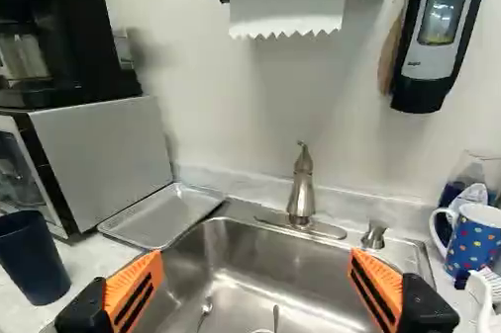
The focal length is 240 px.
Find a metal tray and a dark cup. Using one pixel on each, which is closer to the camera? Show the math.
Metal tray: pixel (150, 225), depth ≈ 65.4 cm
Dark cup: pixel (19, 240), depth ≈ 36.4 cm
Depths: 36.4 < 65.4
Answer: dark cup
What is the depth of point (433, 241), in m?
0.581
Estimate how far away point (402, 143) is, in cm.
55.7
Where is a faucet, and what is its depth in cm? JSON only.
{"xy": [300, 208], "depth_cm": 38.9}
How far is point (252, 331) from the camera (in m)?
0.605
